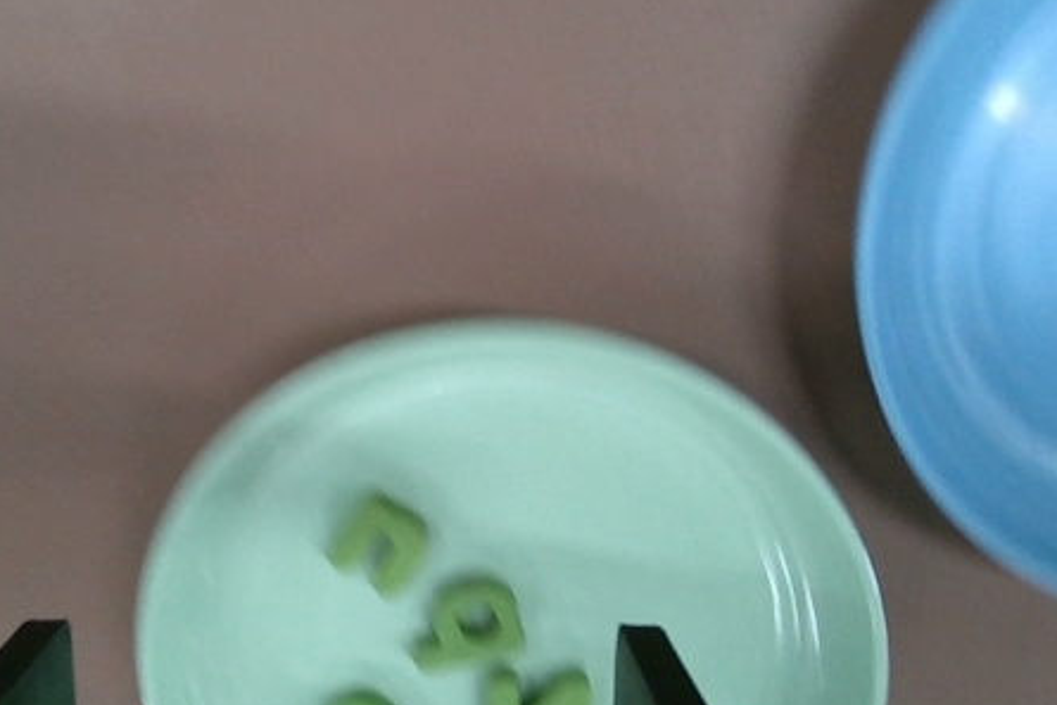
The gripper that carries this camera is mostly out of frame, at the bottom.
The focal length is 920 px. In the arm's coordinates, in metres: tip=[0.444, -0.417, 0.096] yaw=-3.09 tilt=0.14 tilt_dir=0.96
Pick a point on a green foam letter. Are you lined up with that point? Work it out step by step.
Green foam letter: at (476, 615)
Spot straight below the gripper: (393, 487)
Error right in the picture ≈ 0.022 m
Error up in the picture ≈ -0.038 m
Picture right, in the arm's axes = (cos(yaw), sin(yaw)) = (cos(-3.09), sin(-3.09)) = (-0.999, -0.052)
Picture up, in the arm's axes = (-sin(yaw), cos(yaw)) = (0.052, -0.999)
Move = error right × picture right + error up × picture up = 0.022 × (-0.999, -0.052) + (-0.038) × (0.052, -0.999) = (-0.024, 0.037) m
Target = tip + move = (0.444, -0.417) + (-0.024, 0.037) = (0.420, -0.380) m
Length of the move = √((-0.024)² + 0.037²) = 0.044 m
Lined up (within 0.02 m)? 0.044 ≥ 0.02, so no
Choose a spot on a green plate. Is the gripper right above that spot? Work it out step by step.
Green plate: at (587, 473)
Spot straight below the gripper: (393, 487)
Error right in the picture ≈ 0.052 m
Error up in the picture ≈ 0.005 m
Picture right, in the arm's axes = (cos(yaw), sin(yaw)) = (cos(-3.09), sin(-3.09)) = (-0.999, -0.052)
Picture up, in the arm's axes = (-sin(yaw), cos(yaw)) = (0.052, -0.999)
Move = error right × picture right + error up × picture up = 0.052 × (-0.999, -0.052) + 0.005 × (0.052, -0.999) = (-0.052, -0.008) m
Target = tip + move = (0.444, -0.417) + (-0.052, -0.008) = (0.392, -0.425) m
Length of the move = √((-0.052)² + (-0.008)²) = 0.053 m
Lined up (within 0.02 m)? 0.053 ≥ 0.02, so no
